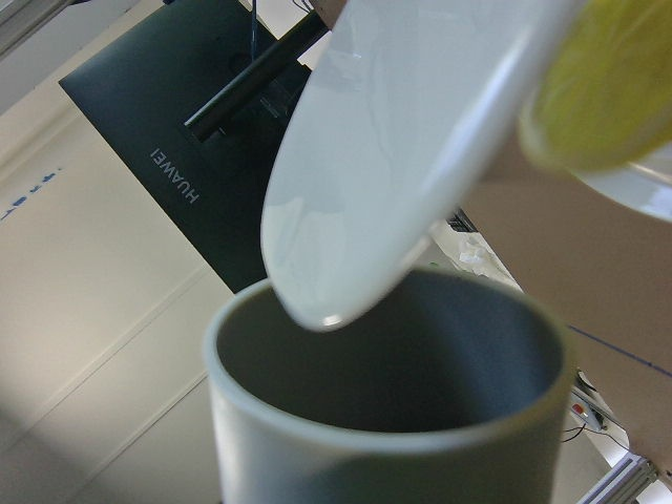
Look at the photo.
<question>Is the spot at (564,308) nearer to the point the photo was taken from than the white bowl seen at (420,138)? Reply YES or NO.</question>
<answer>NO</answer>
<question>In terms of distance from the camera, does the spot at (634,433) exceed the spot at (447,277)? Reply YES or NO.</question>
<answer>YES</answer>
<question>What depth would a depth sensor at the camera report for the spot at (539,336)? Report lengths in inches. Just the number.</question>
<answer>4.9</answer>
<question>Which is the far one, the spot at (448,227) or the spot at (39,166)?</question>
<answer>spot at (39,166)</answer>
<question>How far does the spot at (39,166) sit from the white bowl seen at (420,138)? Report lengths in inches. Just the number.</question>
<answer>101.3</answer>
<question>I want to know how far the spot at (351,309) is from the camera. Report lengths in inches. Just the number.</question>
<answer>3.3</answer>
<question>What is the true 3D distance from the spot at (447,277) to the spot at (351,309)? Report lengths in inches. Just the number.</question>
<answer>2.4</answer>
